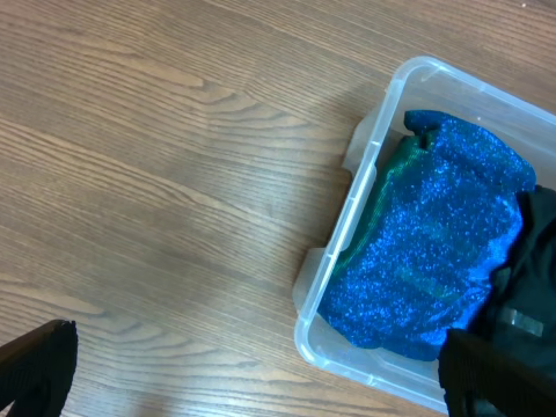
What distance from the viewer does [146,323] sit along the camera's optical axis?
16.49 inches

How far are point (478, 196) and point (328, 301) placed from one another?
16.0 centimetres

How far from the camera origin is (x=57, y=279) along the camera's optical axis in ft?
1.329

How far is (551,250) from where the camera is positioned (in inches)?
13.35

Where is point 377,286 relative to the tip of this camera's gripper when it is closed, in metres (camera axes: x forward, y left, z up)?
(0.251, -0.095, -0.037)

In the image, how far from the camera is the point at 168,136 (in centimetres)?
42.4

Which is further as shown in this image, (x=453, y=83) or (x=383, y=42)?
(x=383, y=42)

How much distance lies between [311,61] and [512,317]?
336 millimetres

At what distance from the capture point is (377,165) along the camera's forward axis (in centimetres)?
36.9

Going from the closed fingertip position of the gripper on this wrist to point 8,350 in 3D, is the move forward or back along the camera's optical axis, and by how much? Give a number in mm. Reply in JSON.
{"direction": "back", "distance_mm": 23}

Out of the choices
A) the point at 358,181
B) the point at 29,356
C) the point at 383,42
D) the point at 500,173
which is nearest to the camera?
the point at 29,356

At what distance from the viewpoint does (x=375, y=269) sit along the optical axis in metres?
0.341

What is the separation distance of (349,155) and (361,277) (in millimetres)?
160

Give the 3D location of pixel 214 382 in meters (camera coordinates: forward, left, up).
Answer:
(0.430, 0.074, -0.202)

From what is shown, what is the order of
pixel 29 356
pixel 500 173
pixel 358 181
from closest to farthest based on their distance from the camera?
pixel 29 356 < pixel 358 181 < pixel 500 173

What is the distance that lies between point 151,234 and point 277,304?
0.546 ft

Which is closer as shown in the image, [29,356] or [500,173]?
[29,356]

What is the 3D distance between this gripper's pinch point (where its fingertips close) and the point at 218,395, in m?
0.387

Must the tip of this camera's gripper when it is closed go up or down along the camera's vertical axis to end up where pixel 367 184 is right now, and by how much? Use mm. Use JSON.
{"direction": "up", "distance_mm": 55}

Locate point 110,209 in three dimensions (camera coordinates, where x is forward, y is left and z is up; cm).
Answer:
(41.4, 18.9, -0.1)

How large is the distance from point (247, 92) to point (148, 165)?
141 millimetres

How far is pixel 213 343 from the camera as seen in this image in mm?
430

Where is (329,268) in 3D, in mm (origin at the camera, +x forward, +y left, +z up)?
(311, -42, -49)

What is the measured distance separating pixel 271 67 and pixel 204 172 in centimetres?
14.6

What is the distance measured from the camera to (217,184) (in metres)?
0.432

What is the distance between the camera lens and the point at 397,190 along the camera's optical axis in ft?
1.083

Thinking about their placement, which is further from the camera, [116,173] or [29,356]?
[116,173]
